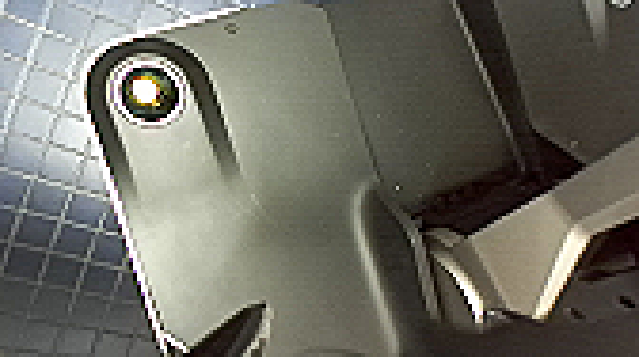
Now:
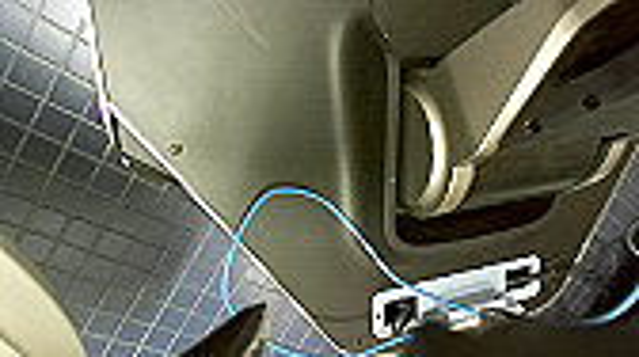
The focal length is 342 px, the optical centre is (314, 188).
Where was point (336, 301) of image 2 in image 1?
out of view
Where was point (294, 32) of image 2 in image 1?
[316, 219]
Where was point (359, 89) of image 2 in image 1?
[386, 256]
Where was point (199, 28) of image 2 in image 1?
[232, 242]
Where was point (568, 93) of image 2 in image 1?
[598, 285]
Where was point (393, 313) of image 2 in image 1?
out of view
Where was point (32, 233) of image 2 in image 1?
out of view
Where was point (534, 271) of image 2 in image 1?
out of view
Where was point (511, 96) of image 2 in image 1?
[541, 283]
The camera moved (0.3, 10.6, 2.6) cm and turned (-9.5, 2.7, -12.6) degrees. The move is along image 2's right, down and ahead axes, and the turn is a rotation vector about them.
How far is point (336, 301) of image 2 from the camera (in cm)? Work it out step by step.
Match in image 1: out of view, so can't triangulate
Depth: about 35.1 cm
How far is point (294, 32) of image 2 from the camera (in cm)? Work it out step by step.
Match in image 1: (316, 219)
Lens distortion: small
Without the rotation = (316, 219) rotated by (9.5, -2.7, 12.6) degrees = (299, 161)
Parallax in y = 161 - 32 = 129 px
Pixels from centre = 161 - 188 = -27 px
Depth = (focal length * move down - pixels from centre * move ahead) / parallax = (342 * 10.6 - (-27) * 2.6) / 129 = (3625.2 - (-70.2)) / 129 = 3695.4 / 129 = 28.6 cm
